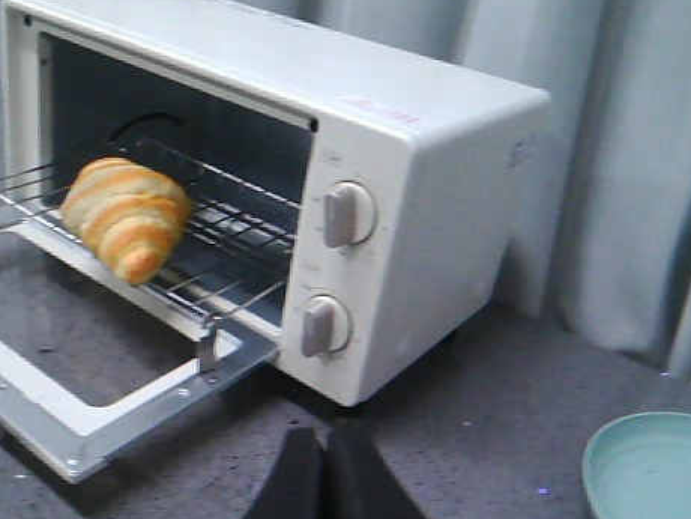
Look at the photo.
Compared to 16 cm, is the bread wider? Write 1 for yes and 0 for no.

0

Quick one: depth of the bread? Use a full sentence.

From where the picture was taken, the bread is about 47.7 cm away.

